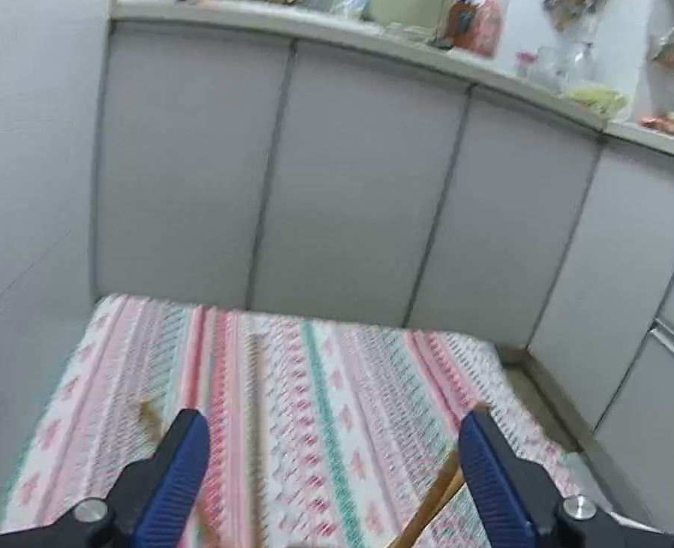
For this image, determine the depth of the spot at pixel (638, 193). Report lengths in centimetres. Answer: 88.1cm
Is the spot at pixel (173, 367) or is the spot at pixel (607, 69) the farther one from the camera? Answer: The spot at pixel (607, 69)
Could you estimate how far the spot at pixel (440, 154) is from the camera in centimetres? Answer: 97.7cm
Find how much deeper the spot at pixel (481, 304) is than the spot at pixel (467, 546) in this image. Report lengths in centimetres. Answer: 81.8cm
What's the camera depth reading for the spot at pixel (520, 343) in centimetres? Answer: 124.3cm
